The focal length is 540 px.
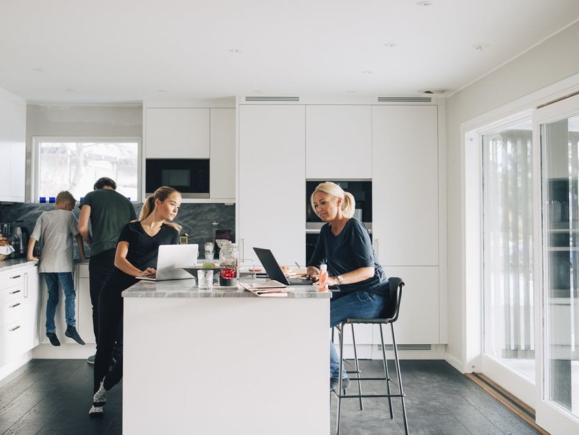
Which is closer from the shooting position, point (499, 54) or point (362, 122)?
point (499, 54)

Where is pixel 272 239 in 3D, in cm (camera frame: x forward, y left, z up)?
(511, 16, -21)

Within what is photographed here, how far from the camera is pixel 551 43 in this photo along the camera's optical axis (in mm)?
3455

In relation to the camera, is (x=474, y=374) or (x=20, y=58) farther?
(x=474, y=374)

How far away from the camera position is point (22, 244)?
501cm

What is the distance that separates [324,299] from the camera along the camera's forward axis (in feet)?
9.08

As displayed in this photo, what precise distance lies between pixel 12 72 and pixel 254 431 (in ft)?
11.1

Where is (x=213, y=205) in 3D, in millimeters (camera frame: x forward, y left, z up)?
(5611, 790, 128)

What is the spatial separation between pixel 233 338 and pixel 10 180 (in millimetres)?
3359

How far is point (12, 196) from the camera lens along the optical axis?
503 cm

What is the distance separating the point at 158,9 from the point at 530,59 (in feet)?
8.06

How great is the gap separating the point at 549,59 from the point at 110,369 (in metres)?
3.61

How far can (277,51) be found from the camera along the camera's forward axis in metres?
3.78

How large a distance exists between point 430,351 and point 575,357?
200 centimetres

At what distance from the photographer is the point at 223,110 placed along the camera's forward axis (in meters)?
5.33

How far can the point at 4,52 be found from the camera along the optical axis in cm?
372

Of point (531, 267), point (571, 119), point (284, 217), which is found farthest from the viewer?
point (284, 217)

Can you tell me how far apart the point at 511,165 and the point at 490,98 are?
1.80 ft

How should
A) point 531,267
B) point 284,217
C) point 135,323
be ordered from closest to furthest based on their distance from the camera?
point 135,323 < point 531,267 < point 284,217

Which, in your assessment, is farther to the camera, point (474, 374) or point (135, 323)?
point (474, 374)

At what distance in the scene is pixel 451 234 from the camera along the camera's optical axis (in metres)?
5.07

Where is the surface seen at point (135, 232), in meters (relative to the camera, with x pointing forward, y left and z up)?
(3.40, 0.98, -0.10)

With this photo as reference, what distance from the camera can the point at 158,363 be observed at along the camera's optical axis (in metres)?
2.73
